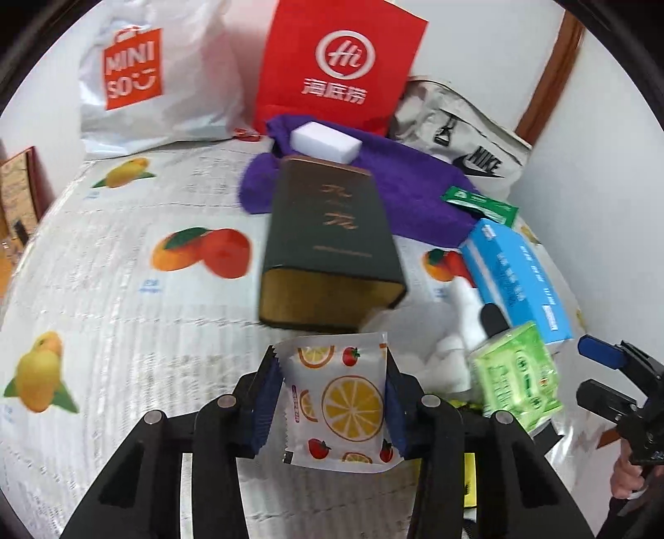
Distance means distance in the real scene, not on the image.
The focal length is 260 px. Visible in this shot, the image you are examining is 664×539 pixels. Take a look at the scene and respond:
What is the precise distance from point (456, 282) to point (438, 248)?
0.106m

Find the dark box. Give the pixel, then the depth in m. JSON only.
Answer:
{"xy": [332, 245], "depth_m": 0.131}

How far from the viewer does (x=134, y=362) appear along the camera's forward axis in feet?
0.391

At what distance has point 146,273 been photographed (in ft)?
0.512

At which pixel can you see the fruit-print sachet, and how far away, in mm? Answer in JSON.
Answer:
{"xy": [338, 398], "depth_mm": 97}

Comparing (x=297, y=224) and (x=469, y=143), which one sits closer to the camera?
(x=297, y=224)

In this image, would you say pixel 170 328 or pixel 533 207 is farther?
pixel 533 207

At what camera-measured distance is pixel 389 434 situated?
0.080m

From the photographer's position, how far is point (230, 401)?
0.077 metres

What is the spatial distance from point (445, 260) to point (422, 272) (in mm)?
49

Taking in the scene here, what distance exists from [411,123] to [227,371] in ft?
1.552

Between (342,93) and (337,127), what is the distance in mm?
59

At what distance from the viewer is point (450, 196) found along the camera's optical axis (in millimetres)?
364

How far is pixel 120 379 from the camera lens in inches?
4.30

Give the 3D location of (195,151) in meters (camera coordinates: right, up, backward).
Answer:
(-0.173, 0.178, -0.266)

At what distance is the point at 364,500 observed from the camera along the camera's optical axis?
108mm

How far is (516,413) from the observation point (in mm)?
104

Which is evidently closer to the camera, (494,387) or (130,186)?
(494,387)

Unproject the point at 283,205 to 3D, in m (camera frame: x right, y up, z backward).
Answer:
(-0.026, 0.048, -0.142)
